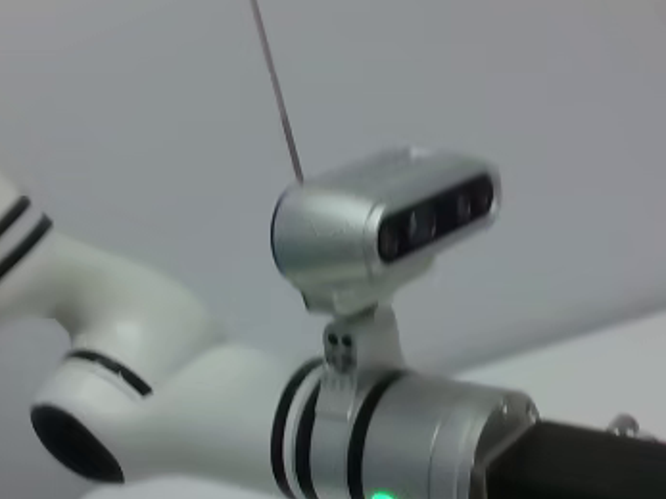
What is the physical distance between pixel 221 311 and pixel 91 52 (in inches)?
8.92

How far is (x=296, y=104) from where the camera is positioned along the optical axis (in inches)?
35.66

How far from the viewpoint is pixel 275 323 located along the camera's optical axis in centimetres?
94.7

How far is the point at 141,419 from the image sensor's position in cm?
56.6

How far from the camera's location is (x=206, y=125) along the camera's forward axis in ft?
2.956

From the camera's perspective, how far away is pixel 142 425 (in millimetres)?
565

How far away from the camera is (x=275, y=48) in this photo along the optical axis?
89.4 cm

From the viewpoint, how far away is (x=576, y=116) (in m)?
0.940

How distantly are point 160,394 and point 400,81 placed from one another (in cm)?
42.5

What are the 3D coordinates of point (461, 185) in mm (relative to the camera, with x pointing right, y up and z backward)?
(54, 27, -494)

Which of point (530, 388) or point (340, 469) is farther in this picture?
point (530, 388)

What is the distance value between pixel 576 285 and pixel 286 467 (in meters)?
0.507

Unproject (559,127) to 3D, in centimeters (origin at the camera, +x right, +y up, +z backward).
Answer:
(18.1, 9.8, -94.1)

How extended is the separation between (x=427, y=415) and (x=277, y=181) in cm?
44.9

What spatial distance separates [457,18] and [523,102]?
8.6cm

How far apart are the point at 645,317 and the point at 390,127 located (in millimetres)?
279

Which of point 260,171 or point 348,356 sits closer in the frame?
point 348,356

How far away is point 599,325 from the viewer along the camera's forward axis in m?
0.990

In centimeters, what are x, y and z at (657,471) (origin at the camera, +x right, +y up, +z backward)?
(12.5, -8.6, -45.0)

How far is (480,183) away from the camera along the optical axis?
502 mm

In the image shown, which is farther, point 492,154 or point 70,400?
point 492,154
